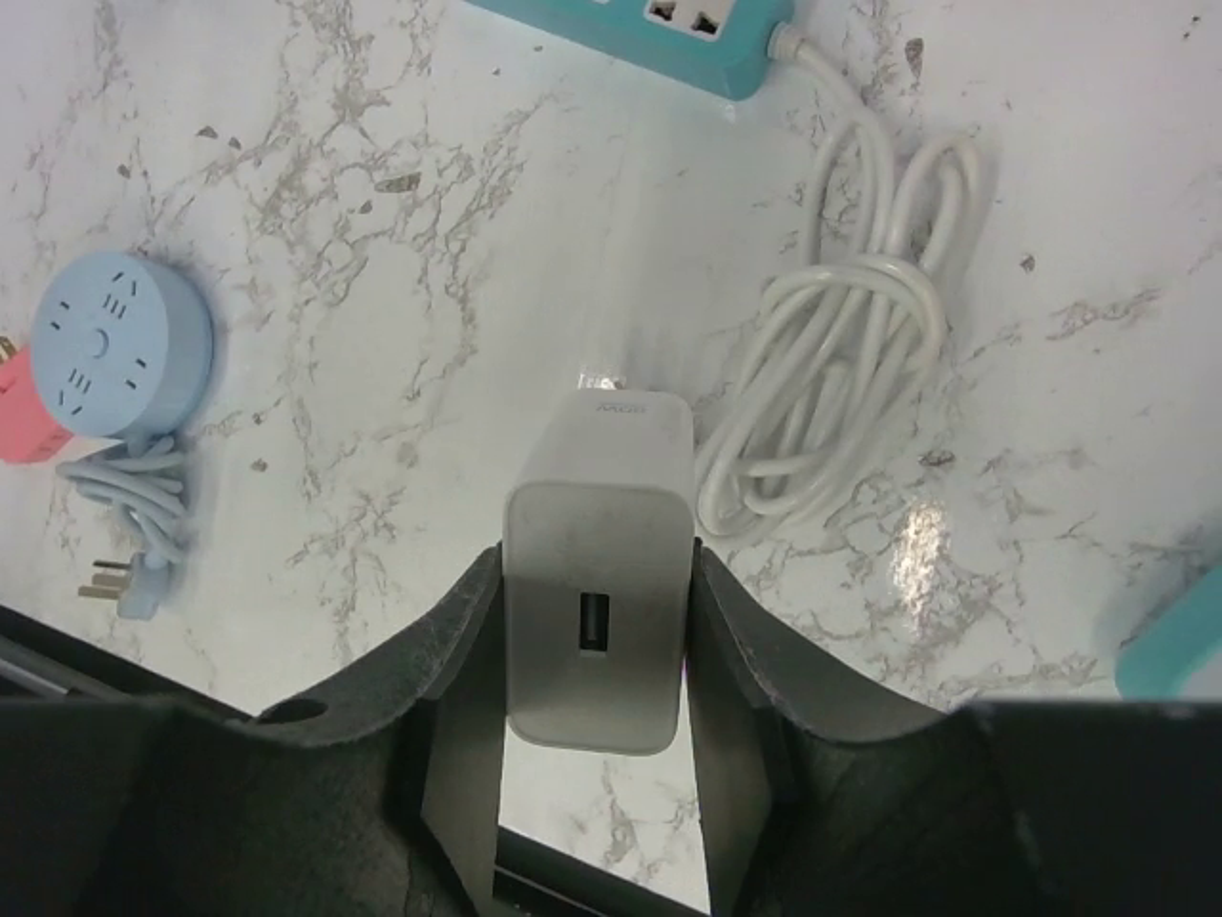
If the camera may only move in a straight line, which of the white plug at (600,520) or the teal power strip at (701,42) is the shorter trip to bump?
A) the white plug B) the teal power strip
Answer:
A
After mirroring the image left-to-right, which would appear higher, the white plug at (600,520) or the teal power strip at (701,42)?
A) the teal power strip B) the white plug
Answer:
A
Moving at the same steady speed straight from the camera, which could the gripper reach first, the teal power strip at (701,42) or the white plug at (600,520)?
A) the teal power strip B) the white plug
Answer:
B
